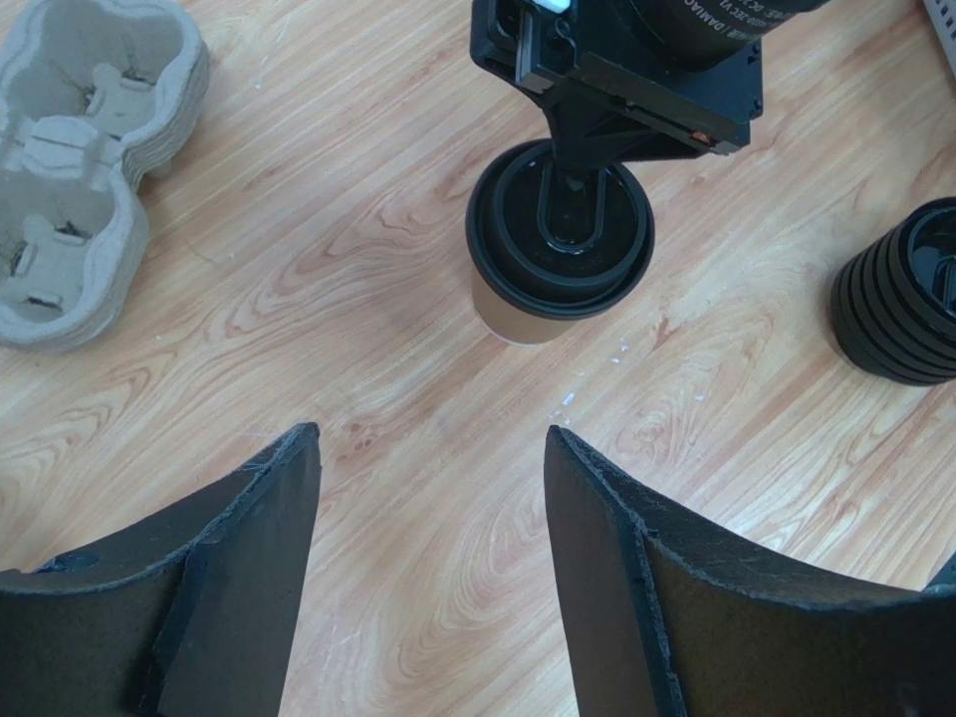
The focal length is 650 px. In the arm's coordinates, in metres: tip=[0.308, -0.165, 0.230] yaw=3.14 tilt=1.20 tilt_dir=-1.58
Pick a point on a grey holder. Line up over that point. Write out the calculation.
Grey holder: pixel (29, 235)
Where the gripper would land: (423, 524)
Gap right in the image: about -0.228 m
Gap up in the image: about 0.155 m
Image right, in the arm's axes = (cos(yaw), sin(yaw)) = (cos(3.14), sin(3.14)) = (-1.000, 0.002)
Image up, in the arm's axes = (-sin(yaw), cos(yaw)) = (-0.002, -1.000)
Move = gap right * image right + gap up * image up = -0.228 * (-1.000, 0.002) + 0.155 * (-0.002, -1.000) = (0.228, -0.155) m
Target = tip + move = (0.308, -0.165) + (0.228, -0.155) = (0.536, -0.320) m
Distance to move = sqrt(0.228^2 + (-0.155)^2) = 0.276 m
Lined up before the move (within 0.02 m)? 0.276 >= 0.02, so no
